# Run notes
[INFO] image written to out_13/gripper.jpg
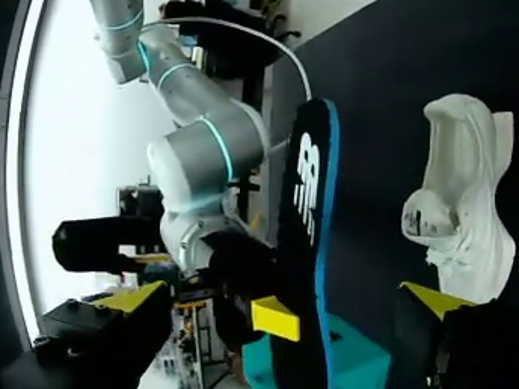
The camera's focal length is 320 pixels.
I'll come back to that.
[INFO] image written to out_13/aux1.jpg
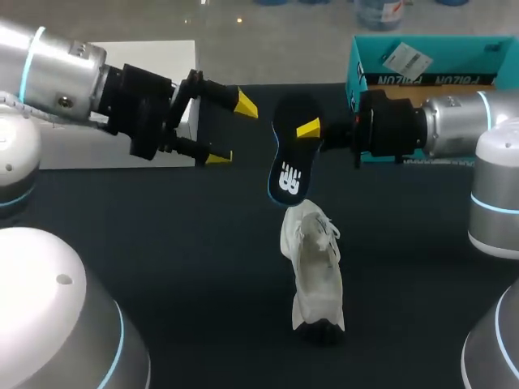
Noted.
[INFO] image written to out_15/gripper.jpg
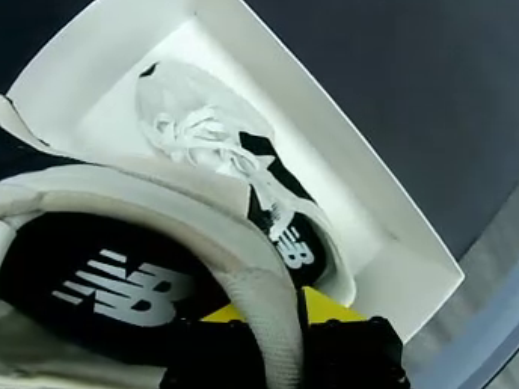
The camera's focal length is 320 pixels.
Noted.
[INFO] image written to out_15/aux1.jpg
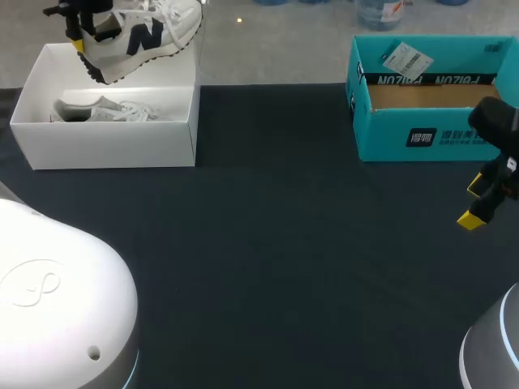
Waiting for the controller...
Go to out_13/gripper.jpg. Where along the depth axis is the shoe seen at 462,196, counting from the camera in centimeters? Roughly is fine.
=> 28 cm
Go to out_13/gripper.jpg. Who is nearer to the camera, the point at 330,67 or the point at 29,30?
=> The point at 330,67
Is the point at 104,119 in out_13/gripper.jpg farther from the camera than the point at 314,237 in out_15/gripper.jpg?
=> Yes
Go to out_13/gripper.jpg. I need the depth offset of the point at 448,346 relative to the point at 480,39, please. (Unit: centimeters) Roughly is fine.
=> -26 cm
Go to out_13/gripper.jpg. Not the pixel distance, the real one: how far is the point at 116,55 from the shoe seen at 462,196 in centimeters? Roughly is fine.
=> 63 cm
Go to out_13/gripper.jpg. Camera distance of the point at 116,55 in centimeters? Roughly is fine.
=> 54 cm
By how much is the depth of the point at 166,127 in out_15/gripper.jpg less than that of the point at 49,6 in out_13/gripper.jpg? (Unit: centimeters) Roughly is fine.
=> 215 cm
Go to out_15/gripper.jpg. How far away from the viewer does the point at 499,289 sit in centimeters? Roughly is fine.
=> 42 cm
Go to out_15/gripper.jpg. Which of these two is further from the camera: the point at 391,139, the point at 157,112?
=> The point at 391,139
